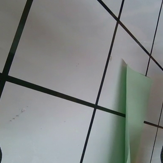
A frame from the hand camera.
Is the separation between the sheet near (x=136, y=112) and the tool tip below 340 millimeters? Yes
